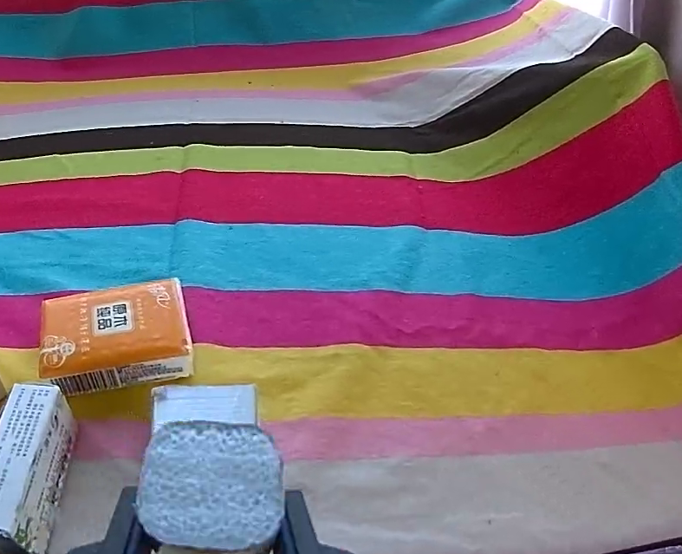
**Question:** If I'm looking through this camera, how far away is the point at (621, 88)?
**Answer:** 372 mm from the camera.

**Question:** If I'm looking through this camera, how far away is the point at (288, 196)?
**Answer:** 380 mm from the camera.

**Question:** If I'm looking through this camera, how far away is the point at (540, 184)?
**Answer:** 405 mm from the camera.

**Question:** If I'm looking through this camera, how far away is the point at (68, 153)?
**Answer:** 403 mm from the camera.

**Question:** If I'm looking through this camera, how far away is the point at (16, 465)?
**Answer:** 171 mm from the camera.

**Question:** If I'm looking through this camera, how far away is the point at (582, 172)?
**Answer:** 387 mm from the camera.

